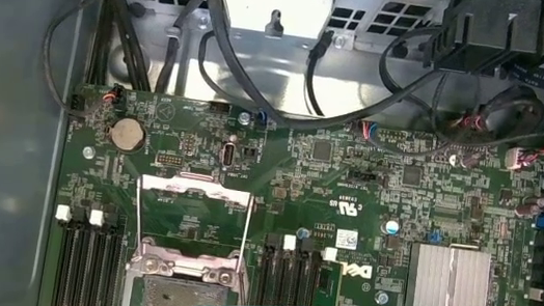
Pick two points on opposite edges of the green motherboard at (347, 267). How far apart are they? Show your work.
Actual size ≈ 29.9 cm
Endpoints: (47, 249), (527, 278)
Size in the image = √((527 - 47)² + (278 - 249)²) = 481 px
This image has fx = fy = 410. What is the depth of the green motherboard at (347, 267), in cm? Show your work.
Depth = focal length × actual size / size in the image = 410 × 29.9 / 481 = 25.5 cm
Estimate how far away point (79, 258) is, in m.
0.255
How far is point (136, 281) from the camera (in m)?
0.253
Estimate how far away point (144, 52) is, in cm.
28.2
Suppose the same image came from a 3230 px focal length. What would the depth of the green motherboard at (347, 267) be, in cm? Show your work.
Depth = focal length × actual size / size in the image = 3230 × 29.9 / 481 = 200.8 cm
